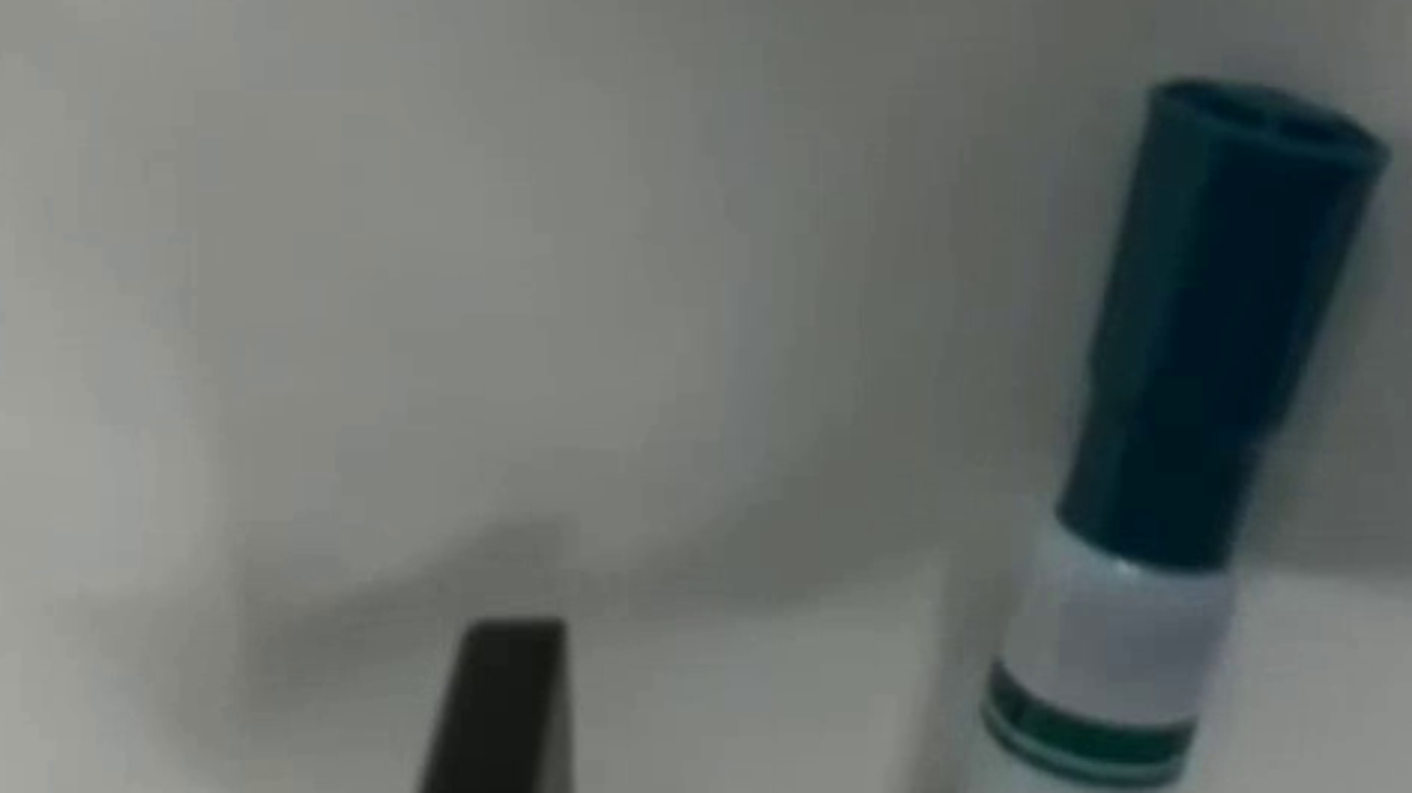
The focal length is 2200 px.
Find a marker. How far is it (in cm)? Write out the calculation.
Pixel: (1096, 686)
Edges: (1013, 604), (1215, 669)
Span in the image = √((1215 − 1013)² + (669 − 604)²) = 212 px
Real span ≈ 1.7 cm
Depth = focal length × real span / span in the image = 2200 × 1.7 / 212 = 17.6 cm
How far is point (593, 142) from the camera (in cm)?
17.3
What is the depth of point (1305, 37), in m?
0.166
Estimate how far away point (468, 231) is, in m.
0.177
